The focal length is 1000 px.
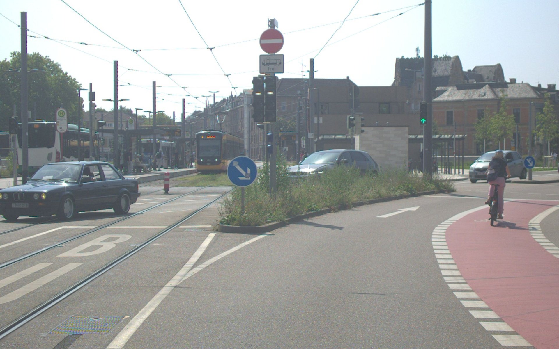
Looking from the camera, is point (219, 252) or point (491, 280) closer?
point (491, 280)

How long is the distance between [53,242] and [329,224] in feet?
20.7

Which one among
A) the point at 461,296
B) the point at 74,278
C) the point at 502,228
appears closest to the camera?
the point at 461,296

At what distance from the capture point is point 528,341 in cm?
813

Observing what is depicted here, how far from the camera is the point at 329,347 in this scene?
25.8 feet

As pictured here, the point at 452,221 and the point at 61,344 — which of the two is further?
the point at 452,221

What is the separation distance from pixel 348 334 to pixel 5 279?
497 centimetres

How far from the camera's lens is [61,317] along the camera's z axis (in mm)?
8993

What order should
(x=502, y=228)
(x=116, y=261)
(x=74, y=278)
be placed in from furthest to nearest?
(x=502, y=228) → (x=116, y=261) → (x=74, y=278)

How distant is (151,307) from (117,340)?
1723 millimetres

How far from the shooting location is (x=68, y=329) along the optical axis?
326 inches

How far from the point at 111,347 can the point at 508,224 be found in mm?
15484

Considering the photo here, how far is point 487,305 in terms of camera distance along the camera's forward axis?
10170 mm

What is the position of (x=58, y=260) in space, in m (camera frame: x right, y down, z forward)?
(-3.00, 1.22, 13.67)

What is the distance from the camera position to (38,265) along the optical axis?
511 inches

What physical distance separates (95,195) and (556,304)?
581 inches

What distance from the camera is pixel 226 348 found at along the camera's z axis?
25.1 feet

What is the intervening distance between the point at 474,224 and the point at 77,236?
860cm

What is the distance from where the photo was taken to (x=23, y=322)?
8.77 meters

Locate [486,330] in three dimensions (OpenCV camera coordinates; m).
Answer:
(1.82, 1.38, 8.68)

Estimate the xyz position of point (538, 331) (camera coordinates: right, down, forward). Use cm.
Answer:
(228, 139, 871)

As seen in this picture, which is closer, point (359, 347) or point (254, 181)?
point (359, 347)

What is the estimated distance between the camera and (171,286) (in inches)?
440
